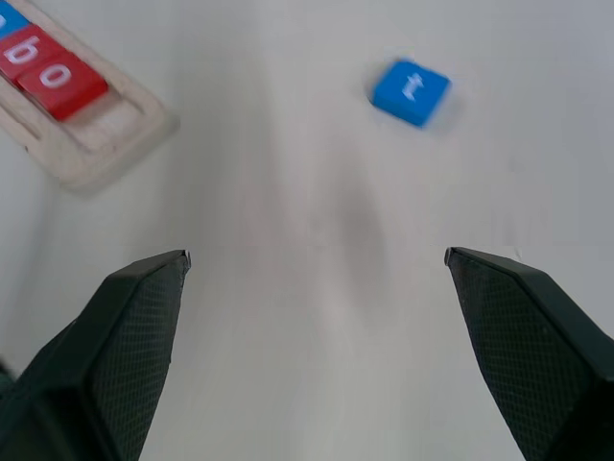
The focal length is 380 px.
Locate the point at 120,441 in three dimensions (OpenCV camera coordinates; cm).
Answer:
(-3.0, 3.5, 6.3)

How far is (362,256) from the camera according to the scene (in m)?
0.173

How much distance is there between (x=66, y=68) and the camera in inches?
7.76

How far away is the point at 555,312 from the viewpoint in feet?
0.211

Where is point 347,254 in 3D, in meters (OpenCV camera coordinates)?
(0.021, 0.011, 0.173)

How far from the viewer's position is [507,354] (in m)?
0.074

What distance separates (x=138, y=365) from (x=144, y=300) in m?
0.012

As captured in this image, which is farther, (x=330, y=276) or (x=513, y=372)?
(x=330, y=276)

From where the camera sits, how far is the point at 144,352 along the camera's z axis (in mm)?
71

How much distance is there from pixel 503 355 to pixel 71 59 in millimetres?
236

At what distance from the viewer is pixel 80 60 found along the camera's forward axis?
0.661ft

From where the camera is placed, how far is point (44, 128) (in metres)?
0.191

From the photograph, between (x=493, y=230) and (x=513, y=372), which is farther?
(x=493, y=230)

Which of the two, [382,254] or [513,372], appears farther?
[382,254]

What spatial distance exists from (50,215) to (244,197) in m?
0.093

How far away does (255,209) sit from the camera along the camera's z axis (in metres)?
0.182

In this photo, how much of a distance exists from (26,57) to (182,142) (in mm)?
97

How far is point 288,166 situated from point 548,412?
152 mm

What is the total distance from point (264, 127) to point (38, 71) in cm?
12.1

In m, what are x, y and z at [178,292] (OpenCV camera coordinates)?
(-0.032, 0.016, 0.099)

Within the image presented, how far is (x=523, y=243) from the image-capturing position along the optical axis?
0.174m
